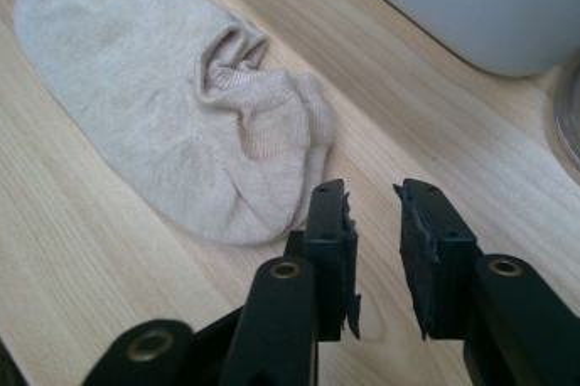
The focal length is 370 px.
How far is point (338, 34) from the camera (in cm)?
16.6
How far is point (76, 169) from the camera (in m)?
0.167
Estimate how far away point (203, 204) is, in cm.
15.6
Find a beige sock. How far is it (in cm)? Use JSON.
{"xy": [208, 128], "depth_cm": 16.3}
